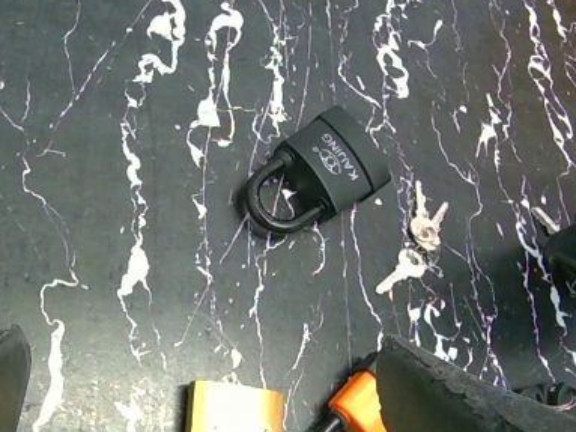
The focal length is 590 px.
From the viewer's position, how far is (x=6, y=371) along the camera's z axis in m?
0.13

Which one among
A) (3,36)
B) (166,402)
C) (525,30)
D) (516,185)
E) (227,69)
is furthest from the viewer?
(525,30)

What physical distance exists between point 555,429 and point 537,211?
40.1cm

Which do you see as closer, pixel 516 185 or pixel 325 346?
pixel 325 346

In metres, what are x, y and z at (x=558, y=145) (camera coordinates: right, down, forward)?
(0.212, -0.054, 0.506)

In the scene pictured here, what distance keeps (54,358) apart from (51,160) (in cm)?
10.2

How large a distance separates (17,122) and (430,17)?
334 mm

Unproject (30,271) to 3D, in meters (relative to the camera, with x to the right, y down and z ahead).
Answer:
(-0.121, 0.026, 0.265)

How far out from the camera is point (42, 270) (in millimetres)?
268

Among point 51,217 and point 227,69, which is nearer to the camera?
point 51,217

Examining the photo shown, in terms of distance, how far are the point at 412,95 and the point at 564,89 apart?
17.4 centimetres

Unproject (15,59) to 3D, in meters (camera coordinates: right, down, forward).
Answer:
(-0.144, -0.083, 0.303)

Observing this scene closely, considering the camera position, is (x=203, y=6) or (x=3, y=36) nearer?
(x=3, y=36)

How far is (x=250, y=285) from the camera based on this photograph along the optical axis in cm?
32.0

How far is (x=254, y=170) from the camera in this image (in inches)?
13.82

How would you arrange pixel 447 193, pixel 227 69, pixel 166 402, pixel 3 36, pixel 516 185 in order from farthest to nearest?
pixel 516 185
pixel 447 193
pixel 227 69
pixel 3 36
pixel 166 402

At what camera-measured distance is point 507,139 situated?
0.48 meters

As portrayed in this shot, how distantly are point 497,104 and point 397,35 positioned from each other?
9.6 centimetres

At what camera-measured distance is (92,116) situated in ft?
1.03

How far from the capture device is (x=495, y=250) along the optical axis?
0.42 m

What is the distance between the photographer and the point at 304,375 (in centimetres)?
31.5

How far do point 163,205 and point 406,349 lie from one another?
207 millimetres

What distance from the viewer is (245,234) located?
0.33 m
